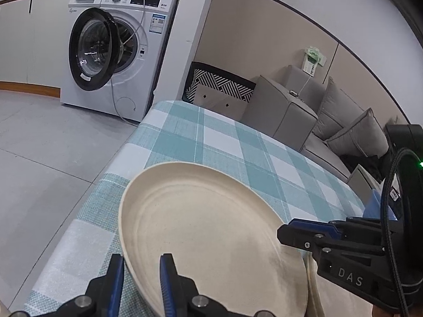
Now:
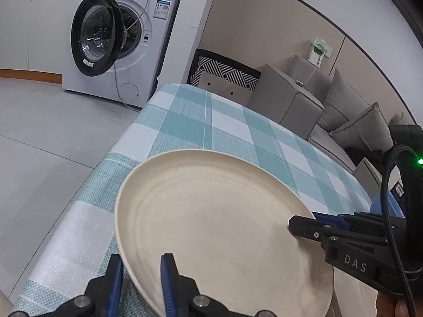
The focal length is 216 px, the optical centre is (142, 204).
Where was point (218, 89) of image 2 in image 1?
[213, 101]
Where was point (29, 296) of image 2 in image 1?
[33, 304]
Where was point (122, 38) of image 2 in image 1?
[119, 52]
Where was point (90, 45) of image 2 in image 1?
[88, 59]
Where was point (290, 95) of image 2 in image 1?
[284, 105]
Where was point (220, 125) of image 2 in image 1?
[211, 142]
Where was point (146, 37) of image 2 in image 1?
[142, 51]
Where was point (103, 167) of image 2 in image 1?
[99, 187]
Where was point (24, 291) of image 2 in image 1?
[28, 301]
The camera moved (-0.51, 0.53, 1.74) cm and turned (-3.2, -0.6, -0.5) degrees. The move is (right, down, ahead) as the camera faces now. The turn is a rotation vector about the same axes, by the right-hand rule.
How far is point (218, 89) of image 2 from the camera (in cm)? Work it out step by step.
Same point in image 1: (213, 101)
Lens distortion: too large to triangulate
Depth by eye: about 145.0 cm
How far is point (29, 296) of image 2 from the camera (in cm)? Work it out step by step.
Same point in image 1: (33, 304)
Lens distortion: too large to triangulate
Depth by eye: about 11.6 cm
